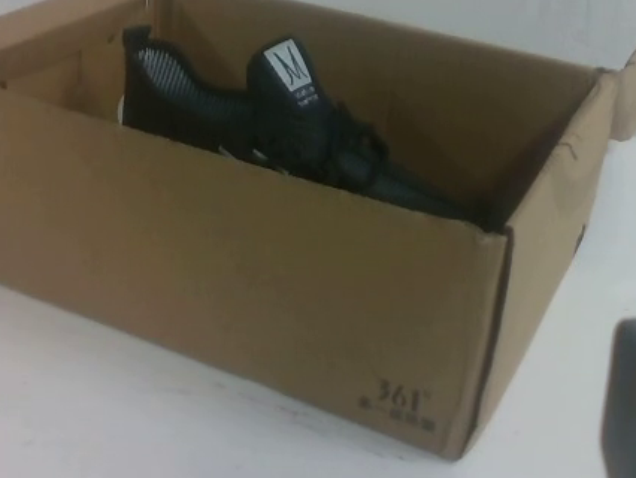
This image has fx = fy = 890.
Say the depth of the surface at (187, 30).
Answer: Around 61.4 cm.
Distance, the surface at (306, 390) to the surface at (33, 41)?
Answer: Around 26.3 cm.
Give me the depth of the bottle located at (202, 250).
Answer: Can't see any bottle.
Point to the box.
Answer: (206, 262)
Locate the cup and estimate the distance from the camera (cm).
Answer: Not found.
